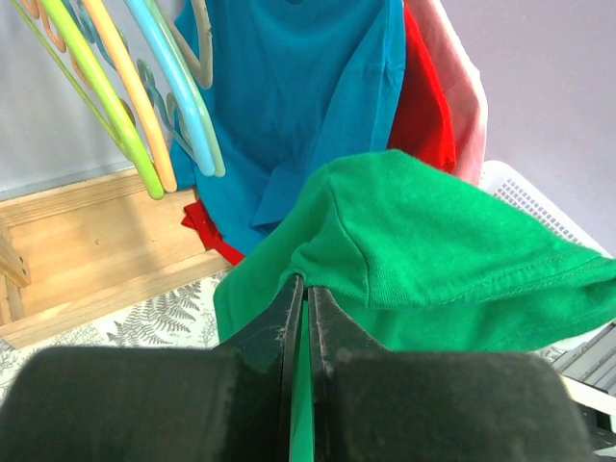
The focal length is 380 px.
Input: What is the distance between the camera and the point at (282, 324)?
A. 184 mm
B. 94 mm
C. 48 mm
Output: B
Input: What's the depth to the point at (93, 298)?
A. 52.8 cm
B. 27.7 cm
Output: A
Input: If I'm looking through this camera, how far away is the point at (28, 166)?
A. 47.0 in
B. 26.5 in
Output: B
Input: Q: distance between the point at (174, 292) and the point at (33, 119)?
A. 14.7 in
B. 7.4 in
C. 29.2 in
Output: A
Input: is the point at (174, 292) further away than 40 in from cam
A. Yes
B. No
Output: B
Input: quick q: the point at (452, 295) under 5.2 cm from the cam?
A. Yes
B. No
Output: B
